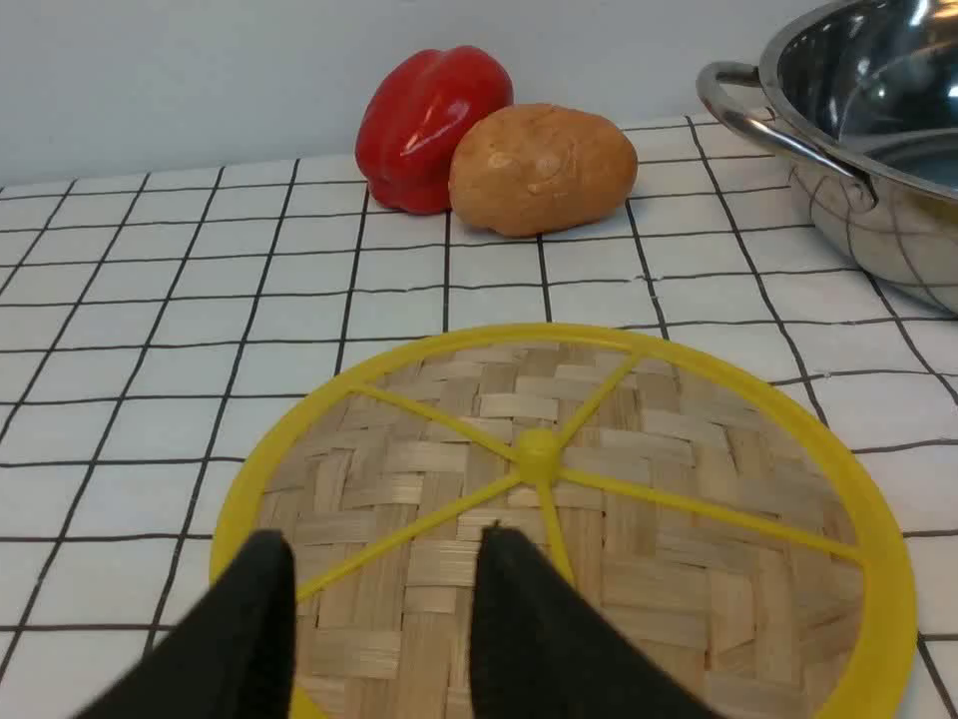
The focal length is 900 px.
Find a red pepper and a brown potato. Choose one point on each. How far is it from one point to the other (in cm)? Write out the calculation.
Red pepper: pixel (446, 86), depth ≈ 45.6 cm
Brown potato: pixel (544, 156), depth ≈ 42.1 cm
Difference in the image plane ≈ 6.1 cm
Depth difference = 45.6 - 42.1 = 3.5 cm
Distance = sqrt(difference in the image plane^2 + depth difference^2) = sqrt(6.1^2 + 3.5^2) = 7.0 cm
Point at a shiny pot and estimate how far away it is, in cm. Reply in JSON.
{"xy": [876, 73], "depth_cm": 46.2}
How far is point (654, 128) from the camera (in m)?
0.534
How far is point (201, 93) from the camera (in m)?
0.541
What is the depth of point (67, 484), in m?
0.356
